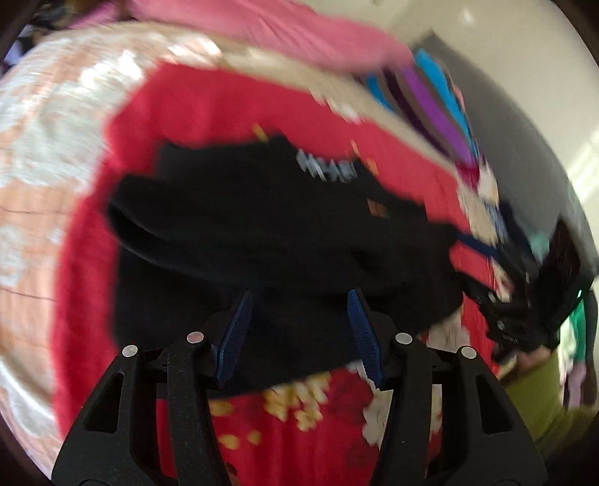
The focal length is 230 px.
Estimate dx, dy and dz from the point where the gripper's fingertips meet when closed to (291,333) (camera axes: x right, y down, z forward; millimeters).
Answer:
(-6, 40, 41)

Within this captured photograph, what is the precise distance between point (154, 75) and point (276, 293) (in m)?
0.342

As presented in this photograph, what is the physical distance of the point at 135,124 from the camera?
0.171 m

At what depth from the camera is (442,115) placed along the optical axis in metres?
0.588

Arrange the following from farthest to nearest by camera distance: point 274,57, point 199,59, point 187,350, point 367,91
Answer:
point 367,91 → point 274,57 → point 199,59 → point 187,350

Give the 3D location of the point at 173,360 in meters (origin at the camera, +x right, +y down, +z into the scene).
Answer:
(-0.041, 0.040, 0.059)

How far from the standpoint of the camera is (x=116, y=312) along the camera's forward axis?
11.6 cm

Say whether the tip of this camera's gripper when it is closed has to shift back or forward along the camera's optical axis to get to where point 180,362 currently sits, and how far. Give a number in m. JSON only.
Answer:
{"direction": "back", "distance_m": 0.072}

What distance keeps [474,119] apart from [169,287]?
1.725m

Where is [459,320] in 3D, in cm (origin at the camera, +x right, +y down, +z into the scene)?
(27.8, 14.3, 31.2)

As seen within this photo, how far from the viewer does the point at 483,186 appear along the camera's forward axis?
2.631ft

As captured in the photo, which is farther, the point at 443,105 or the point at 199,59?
the point at 443,105

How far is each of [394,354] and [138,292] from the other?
15.6 centimetres

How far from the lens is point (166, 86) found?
0.704 feet

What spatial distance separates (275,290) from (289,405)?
0.330ft

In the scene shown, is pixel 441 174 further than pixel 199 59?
Yes

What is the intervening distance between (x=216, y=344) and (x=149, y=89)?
0.302m

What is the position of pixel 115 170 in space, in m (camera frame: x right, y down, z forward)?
(-0.168, -0.062, 0.154)

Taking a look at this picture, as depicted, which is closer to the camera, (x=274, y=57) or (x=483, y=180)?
(x=274, y=57)

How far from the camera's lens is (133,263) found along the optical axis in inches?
5.35

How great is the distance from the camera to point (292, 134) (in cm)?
30.4

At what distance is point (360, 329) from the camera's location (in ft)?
0.302

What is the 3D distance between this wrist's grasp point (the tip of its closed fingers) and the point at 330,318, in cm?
7.6

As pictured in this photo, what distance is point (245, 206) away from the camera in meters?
0.192

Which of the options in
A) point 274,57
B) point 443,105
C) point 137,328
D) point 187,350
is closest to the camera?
point 187,350

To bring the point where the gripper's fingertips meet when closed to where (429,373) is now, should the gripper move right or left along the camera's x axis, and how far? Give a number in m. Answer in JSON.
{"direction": "right", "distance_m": 0.041}

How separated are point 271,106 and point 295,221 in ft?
0.699
